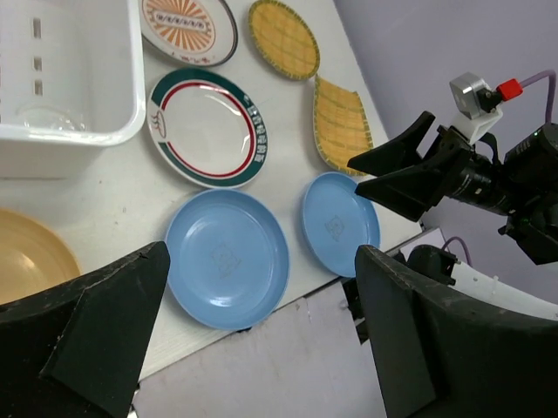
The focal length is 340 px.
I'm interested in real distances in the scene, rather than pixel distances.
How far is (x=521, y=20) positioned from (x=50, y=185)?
0.85 meters

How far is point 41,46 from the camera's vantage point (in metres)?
0.41

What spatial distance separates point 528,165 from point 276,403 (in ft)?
1.46

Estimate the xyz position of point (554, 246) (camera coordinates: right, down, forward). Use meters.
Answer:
(0.327, 0.039, 0.393)

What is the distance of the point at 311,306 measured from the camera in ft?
1.89

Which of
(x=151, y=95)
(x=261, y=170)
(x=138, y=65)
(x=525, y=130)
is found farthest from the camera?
(x=525, y=130)

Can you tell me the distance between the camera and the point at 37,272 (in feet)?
1.20

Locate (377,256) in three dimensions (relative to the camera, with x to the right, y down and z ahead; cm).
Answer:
(3.8, 1.6, 12.3)

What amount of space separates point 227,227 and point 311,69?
1.345 feet

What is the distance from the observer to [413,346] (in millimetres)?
87

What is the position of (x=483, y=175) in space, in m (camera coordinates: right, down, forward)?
(0.245, -0.043, 0.393)

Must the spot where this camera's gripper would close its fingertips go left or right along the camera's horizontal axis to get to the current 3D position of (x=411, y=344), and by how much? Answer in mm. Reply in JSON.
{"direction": "right", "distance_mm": 42}

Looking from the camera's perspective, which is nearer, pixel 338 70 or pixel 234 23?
pixel 234 23

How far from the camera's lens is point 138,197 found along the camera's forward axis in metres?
0.45

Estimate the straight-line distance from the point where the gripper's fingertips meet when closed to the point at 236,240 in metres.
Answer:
0.37

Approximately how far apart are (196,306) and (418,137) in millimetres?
362

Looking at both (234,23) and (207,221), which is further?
(234,23)

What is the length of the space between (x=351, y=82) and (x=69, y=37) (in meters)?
0.60

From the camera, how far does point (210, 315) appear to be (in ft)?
1.49

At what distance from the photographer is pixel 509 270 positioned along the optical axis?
30.36 inches

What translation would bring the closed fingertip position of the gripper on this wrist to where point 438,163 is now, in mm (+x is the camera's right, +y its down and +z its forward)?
(181, -69, 212)

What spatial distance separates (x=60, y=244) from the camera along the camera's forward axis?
1.208ft

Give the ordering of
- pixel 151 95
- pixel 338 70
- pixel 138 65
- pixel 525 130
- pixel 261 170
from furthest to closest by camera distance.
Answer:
1. pixel 338 70
2. pixel 525 130
3. pixel 261 170
4. pixel 151 95
5. pixel 138 65

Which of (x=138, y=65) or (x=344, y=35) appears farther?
(x=344, y=35)

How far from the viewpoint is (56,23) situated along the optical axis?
425mm

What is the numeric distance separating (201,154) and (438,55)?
0.61 meters

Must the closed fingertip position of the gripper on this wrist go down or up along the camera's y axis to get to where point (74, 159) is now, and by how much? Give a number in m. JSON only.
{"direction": "up", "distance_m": 0.069}
